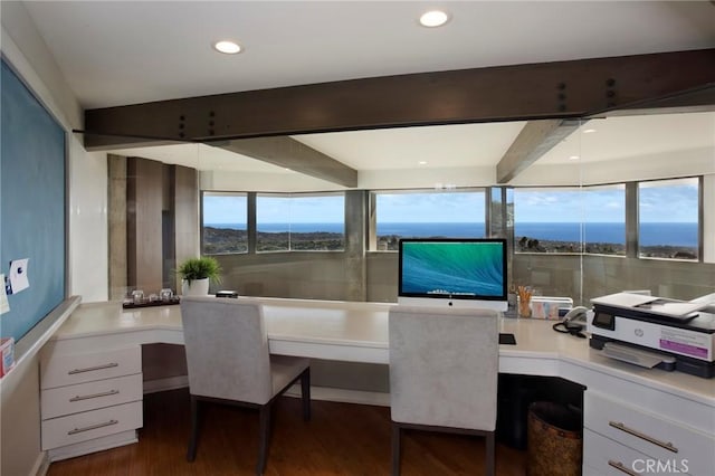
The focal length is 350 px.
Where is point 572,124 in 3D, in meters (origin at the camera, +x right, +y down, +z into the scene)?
(1.32, -0.69, 2.16)

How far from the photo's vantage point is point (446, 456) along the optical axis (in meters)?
2.09

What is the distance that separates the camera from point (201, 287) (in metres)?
2.90

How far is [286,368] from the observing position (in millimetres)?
2152

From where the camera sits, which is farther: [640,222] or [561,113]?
[640,222]

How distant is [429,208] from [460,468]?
10.5 feet

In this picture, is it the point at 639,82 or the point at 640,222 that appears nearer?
the point at 639,82

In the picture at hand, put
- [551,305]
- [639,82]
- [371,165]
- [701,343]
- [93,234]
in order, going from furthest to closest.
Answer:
[371,165] → [93,234] → [551,305] → [639,82] → [701,343]

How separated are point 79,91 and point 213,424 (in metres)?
2.50

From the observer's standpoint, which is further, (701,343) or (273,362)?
(273,362)

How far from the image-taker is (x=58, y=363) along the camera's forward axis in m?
1.99

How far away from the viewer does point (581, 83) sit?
1988 millimetres

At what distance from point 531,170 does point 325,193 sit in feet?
7.59

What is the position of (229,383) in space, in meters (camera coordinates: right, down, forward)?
(-0.69, 0.79, 1.91)

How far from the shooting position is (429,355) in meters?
1.63

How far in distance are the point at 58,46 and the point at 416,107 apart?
6.49 ft

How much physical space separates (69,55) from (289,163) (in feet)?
5.81

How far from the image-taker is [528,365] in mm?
1699

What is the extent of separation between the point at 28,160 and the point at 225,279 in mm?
2016

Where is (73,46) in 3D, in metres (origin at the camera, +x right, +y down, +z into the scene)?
(-1.50, -1.01, 1.87)

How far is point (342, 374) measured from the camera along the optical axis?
2709mm

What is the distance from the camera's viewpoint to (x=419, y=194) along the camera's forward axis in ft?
15.7

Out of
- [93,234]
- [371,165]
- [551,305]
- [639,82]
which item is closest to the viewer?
[639,82]
